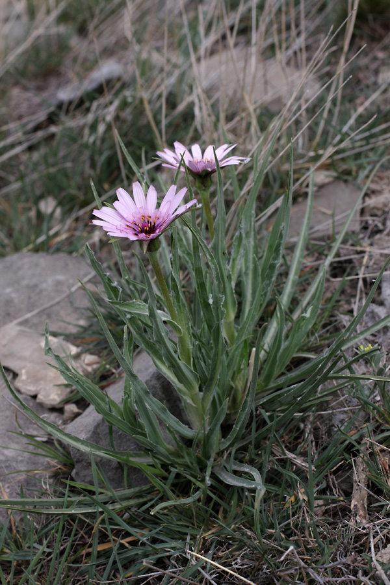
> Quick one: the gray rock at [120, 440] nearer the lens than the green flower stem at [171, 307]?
no
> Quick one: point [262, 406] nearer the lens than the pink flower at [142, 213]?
no
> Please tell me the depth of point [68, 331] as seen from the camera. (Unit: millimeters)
Maybe 489 mm.
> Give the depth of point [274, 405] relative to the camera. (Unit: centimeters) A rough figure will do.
The depth is 35 cm.
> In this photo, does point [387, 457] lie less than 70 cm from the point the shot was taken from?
yes
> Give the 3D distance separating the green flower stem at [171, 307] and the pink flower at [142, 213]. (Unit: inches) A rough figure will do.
I get 2 in.
